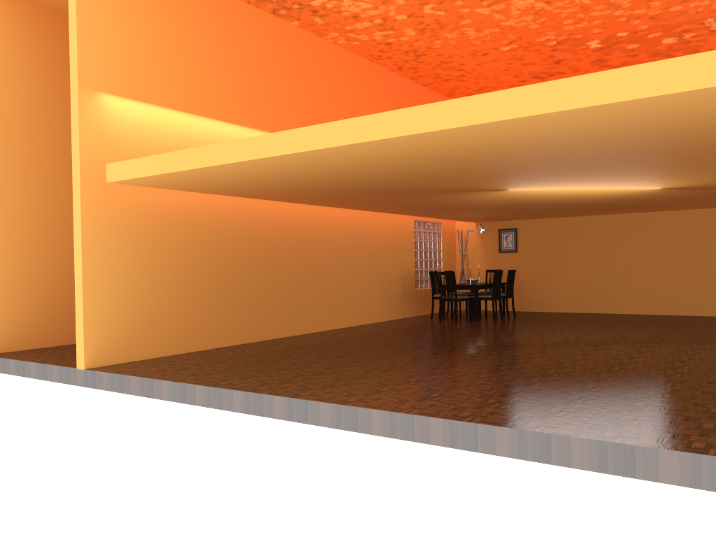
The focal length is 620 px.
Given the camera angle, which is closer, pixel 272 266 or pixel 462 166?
pixel 462 166

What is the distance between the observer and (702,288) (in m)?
9.93

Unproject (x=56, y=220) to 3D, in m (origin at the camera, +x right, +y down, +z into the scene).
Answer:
(-3.75, -0.59, 7.70)

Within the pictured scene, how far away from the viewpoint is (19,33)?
7.36m

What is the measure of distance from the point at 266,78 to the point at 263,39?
49 centimetres

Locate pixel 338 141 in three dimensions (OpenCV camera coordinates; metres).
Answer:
(-0.13, -0.84, 4.10)

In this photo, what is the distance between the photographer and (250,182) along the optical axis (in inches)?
227

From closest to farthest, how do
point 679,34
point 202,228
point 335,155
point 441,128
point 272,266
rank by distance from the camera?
point 441,128 < point 335,155 < point 202,228 < point 272,266 < point 679,34

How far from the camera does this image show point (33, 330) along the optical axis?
7.46m

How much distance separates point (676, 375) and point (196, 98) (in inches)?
218

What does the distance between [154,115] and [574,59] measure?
6.92 m

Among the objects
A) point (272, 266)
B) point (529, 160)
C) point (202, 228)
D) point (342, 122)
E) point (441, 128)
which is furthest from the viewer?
point (272, 266)

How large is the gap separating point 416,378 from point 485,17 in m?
5.49

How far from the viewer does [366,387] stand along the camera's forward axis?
4.68 metres

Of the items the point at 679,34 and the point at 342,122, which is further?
the point at 679,34

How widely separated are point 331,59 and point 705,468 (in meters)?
7.62

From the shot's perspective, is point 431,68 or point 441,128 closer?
point 441,128

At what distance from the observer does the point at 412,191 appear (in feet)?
22.0

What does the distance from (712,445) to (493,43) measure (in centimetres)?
751

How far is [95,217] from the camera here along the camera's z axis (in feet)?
19.5

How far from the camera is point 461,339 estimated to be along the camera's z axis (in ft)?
24.7

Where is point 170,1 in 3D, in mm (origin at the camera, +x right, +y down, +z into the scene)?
(-2025, -2887, 6712)

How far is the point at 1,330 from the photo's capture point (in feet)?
23.5
